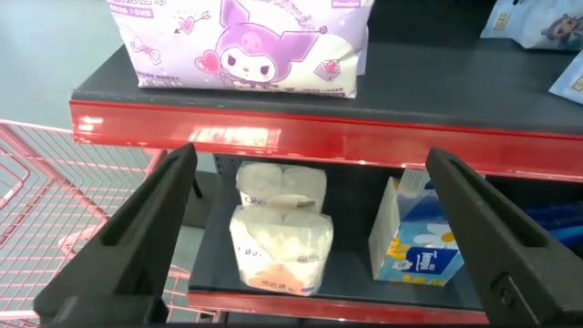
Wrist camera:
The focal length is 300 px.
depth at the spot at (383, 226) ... 547 millimetres
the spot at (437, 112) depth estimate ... 260 millimetres
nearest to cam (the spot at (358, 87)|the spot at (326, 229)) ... The spot at (358, 87)
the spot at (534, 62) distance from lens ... 325 millimetres
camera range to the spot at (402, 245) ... 492 millimetres
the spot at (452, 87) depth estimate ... 288 millimetres
